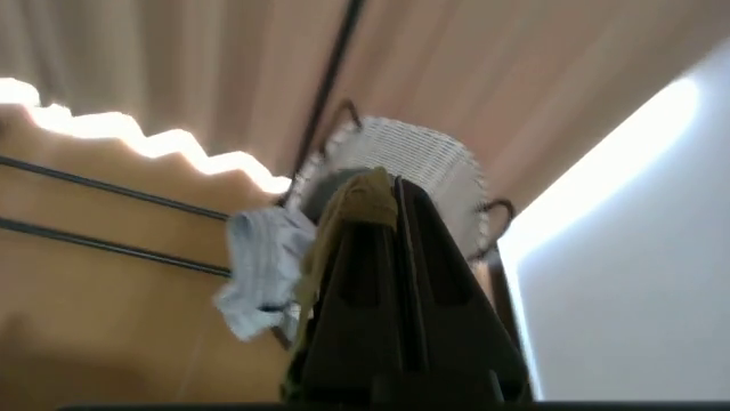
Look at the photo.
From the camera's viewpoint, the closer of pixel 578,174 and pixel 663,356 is pixel 663,356.
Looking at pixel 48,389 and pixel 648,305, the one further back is pixel 648,305.
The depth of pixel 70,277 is 0.71 metres.
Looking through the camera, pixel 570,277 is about 0.94 metres away.
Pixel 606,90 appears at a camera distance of 0.84 metres.
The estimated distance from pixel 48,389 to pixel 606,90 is 1.24 metres.
